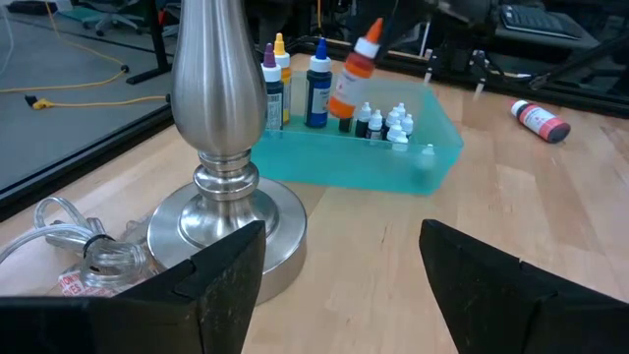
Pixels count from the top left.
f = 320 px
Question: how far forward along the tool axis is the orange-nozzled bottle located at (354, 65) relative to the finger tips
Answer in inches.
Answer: That'd be 7 in.

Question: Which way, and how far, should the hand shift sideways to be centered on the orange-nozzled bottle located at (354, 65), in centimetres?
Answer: It's 2 cm right.

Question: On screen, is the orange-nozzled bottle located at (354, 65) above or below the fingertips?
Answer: The orange-nozzled bottle located at (354, 65) appears above the fingertips in the picture.

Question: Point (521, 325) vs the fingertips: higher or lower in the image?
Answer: In the image, point (521, 325) appears lower than the fingertips.

